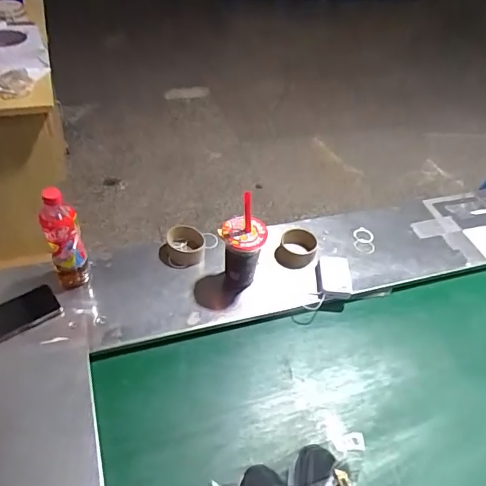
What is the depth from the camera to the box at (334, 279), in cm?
97.4
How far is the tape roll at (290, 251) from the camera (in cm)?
101.1
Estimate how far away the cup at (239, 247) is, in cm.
88.9
